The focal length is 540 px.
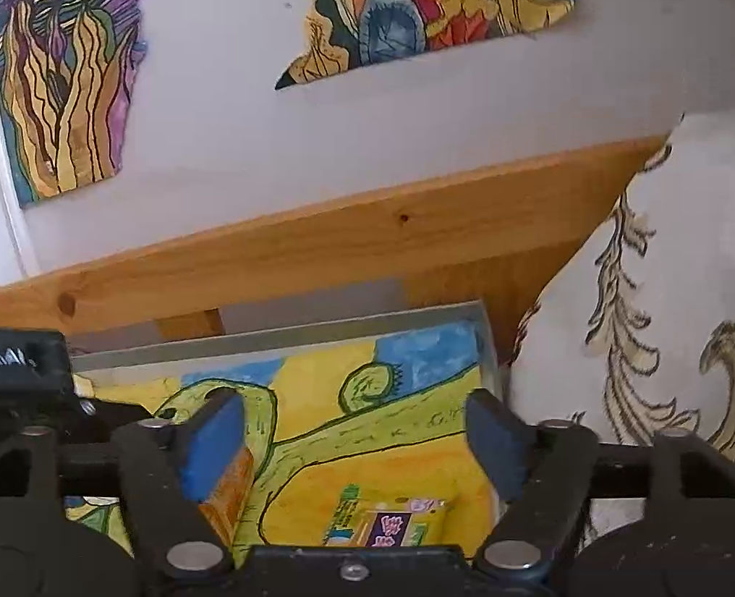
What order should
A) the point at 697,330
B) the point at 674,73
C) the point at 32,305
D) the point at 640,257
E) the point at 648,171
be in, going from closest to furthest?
the point at 697,330
the point at 640,257
the point at 648,171
the point at 674,73
the point at 32,305

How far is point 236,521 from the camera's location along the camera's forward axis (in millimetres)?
252

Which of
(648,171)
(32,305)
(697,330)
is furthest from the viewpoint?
(32,305)

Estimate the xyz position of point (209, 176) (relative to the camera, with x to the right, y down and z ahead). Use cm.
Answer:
(-13.0, -10.0, 42.4)

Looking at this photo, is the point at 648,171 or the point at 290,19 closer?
the point at 648,171

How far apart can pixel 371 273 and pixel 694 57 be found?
30.7 cm

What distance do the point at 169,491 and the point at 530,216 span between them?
0.983ft

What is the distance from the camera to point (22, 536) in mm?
51

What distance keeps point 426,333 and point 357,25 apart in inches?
9.16

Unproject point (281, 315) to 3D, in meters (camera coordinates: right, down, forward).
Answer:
(-0.061, 0.013, 0.380)

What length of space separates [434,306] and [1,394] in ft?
0.88

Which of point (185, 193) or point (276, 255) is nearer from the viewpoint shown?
point (276, 255)

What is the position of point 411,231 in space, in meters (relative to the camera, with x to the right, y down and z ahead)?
(0.028, -0.042, 0.342)

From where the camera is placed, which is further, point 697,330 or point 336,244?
point 336,244

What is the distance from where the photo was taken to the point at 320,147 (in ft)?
1.33

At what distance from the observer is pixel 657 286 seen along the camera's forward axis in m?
0.20

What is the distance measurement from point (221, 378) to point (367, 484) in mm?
166

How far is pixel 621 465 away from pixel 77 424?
0.15m

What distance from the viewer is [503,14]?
35.1cm

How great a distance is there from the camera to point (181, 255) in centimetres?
37.3

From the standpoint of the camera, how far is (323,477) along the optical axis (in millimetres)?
278

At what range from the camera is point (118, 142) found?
1.392 feet

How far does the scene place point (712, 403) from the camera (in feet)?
0.52
